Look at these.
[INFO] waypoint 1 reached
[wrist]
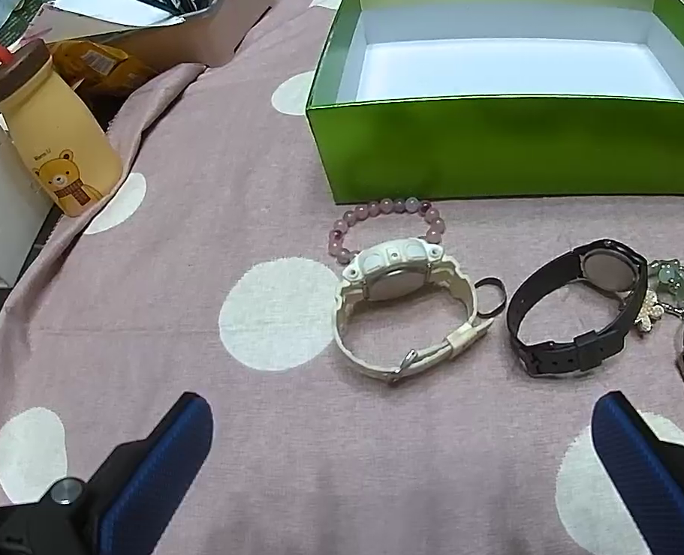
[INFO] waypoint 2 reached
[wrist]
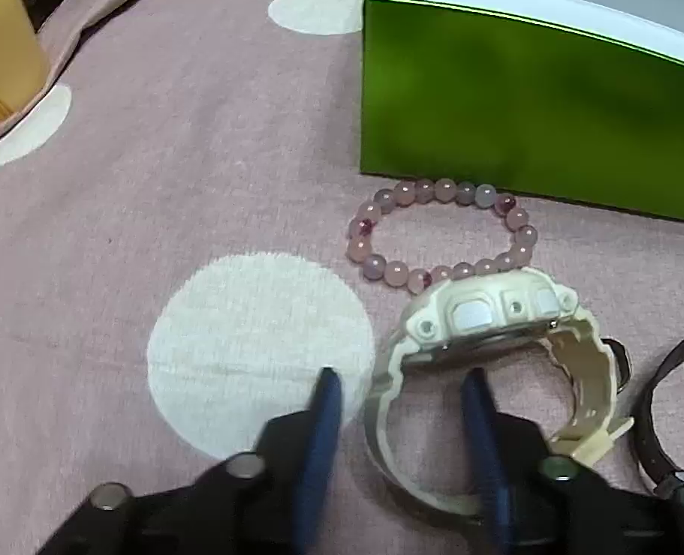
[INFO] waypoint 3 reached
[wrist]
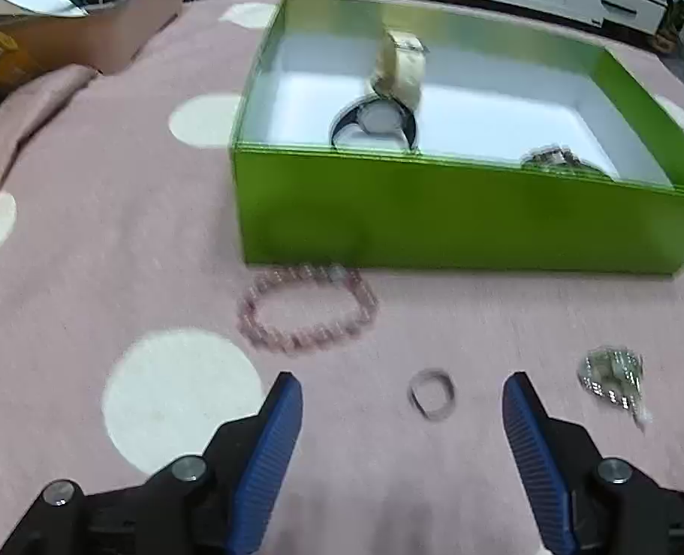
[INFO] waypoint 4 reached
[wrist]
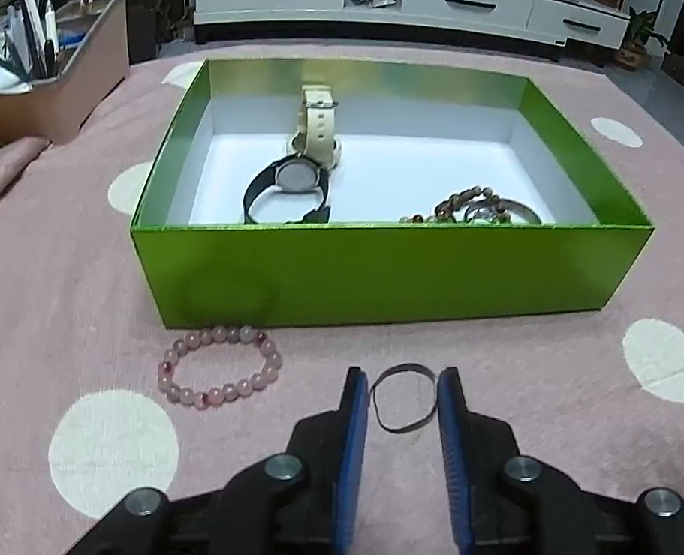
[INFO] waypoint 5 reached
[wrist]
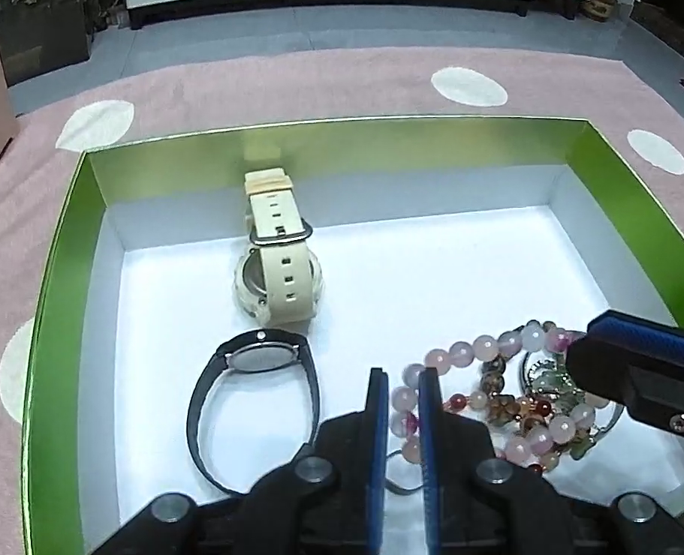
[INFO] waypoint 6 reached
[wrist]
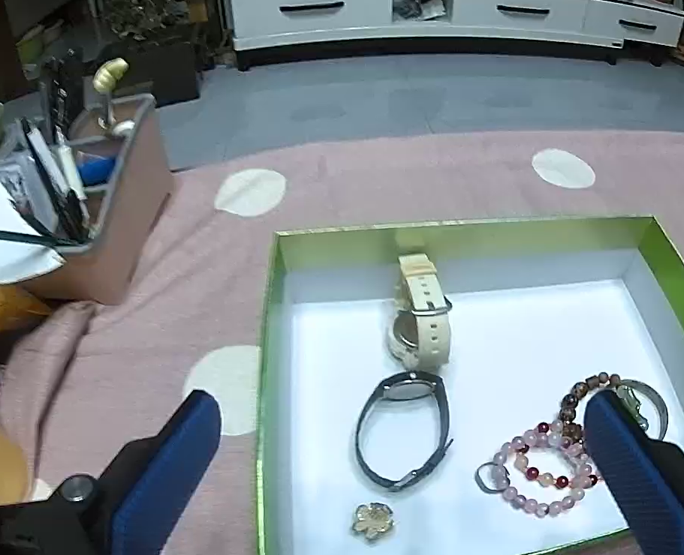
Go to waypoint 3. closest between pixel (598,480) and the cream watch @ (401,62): pixel (598,480)
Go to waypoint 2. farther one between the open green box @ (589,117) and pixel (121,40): pixel (121,40)
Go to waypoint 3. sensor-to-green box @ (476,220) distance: 21 centimeters
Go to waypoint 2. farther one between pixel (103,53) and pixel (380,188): pixel (103,53)
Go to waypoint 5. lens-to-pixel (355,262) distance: 25 centimeters
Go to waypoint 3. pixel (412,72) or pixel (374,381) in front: pixel (374,381)
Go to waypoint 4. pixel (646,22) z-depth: 190 centimeters
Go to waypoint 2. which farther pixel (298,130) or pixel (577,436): pixel (298,130)
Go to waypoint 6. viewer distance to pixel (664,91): 156 centimeters
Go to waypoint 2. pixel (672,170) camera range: 14 centimeters
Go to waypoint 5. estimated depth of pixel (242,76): 36 centimeters
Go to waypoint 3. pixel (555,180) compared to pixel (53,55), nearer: pixel (555,180)
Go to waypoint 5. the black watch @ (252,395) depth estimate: 20 centimeters
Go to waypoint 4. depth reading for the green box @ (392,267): 22 centimeters
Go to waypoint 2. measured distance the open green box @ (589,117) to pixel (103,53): 26 centimeters
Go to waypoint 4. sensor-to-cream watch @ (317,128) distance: 31 centimeters
